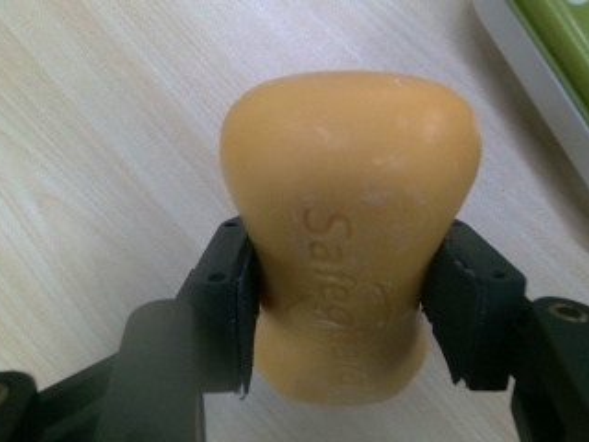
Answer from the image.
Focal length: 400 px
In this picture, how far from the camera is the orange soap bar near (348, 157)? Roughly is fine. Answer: It's 0.07 m away.
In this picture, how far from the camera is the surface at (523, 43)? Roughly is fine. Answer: It's 0.12 m away.
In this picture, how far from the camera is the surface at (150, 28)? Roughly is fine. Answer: It's 0.16 m away.
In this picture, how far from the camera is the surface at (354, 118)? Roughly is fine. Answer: It's 0.07 m away.
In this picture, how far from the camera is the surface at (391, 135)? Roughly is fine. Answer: It's 0.07 m away.
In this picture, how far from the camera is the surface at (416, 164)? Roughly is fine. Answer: It's 0.07 m away.
